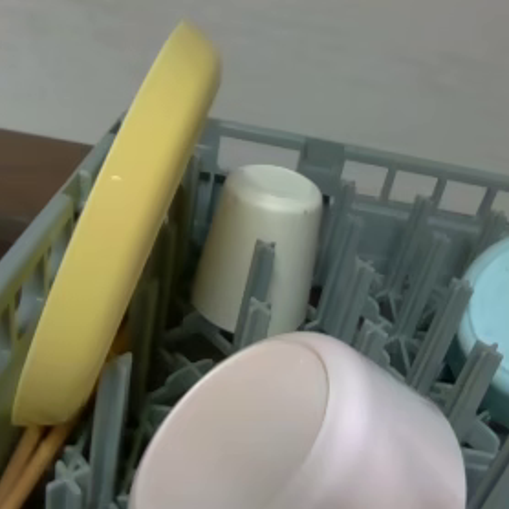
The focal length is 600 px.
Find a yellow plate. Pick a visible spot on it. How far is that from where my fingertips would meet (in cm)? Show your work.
Where the fingertips would meet: at (235, 468), depth ≈ 9.5 cm
Yellow plate: at (145, 162), depth ≈ 17.9 cm
Ahead = object depth − fingertip depth = 17.9 − 9.5 = 8.4 cm
Right of the fingertips ≈ -2.7 cm
Down from the fingertips ≈ -6.1 cm
Straight-line distance = √(ahead² + right² + down²) = √(8.4² + (-2.7)² + (-6.1)²) = 10.7 cm
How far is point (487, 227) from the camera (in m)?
0.46
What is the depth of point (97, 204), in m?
0.17
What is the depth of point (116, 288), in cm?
18.3
